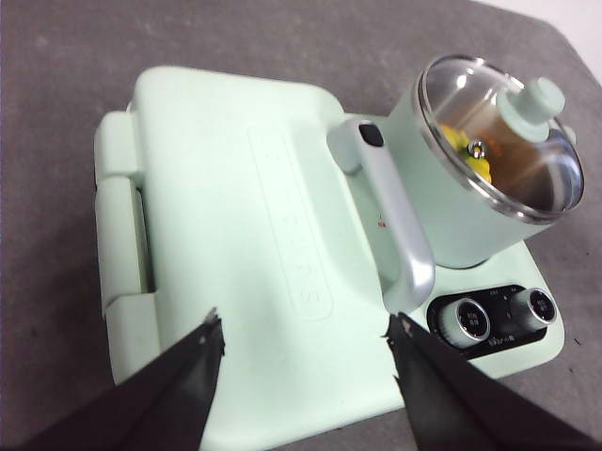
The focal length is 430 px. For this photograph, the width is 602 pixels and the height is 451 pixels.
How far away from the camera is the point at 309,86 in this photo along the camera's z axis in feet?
1.174

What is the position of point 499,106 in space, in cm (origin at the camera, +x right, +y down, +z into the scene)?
(14.1, -8.8, 31.7)

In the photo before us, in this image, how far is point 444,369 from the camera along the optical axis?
0.087 m

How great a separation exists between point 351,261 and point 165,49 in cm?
30.3

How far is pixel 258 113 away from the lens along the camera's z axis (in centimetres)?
31.5

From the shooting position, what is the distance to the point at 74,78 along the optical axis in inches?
14.50

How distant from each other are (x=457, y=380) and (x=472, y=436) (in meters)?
0.011

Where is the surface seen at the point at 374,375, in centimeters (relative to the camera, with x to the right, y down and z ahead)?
(3.9, 8.7, 24.8)

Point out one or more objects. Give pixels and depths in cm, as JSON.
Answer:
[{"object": "flat griddle cover", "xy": [245, 243], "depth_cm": 25.5}]

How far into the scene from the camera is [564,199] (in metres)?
0.333

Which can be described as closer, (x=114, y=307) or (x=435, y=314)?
(x=114, y=307)

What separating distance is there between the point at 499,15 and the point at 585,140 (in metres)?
0.306

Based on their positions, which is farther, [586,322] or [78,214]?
[586,322]

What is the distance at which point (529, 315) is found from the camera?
352 mm

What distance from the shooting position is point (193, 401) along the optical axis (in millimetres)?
98

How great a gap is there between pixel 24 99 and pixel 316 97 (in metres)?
0.232

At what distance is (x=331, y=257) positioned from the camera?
0.275 meters

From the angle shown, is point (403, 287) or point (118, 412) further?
point (403, 287)
